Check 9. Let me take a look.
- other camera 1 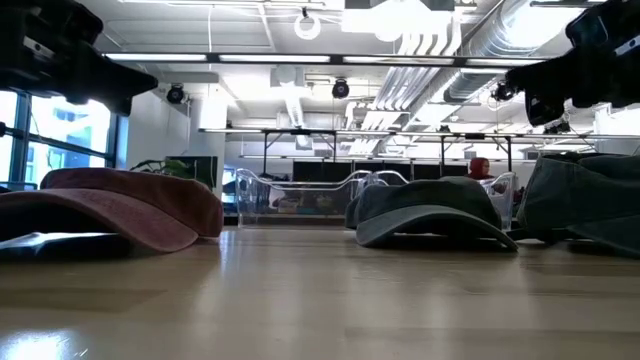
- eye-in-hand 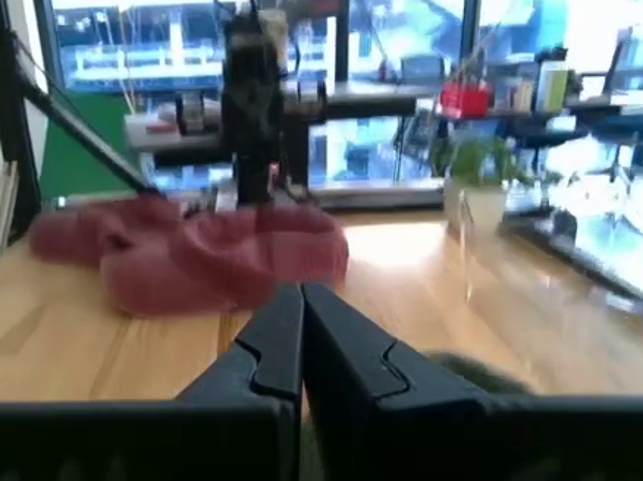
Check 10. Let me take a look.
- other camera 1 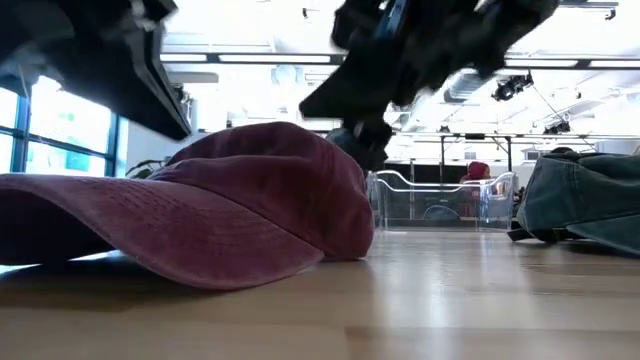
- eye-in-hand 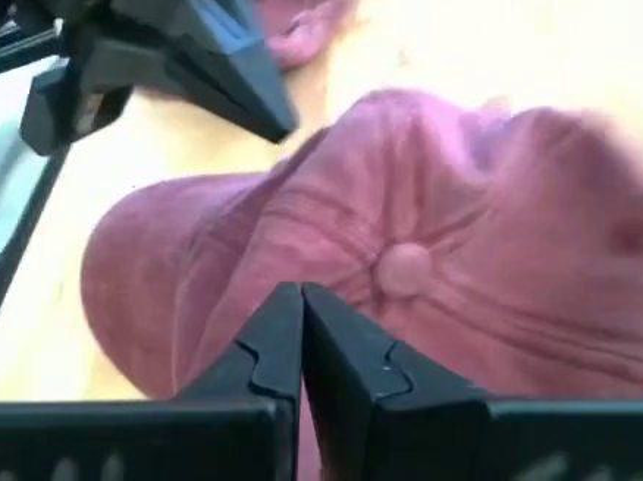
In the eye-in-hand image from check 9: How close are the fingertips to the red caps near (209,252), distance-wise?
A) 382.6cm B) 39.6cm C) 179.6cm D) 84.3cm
B
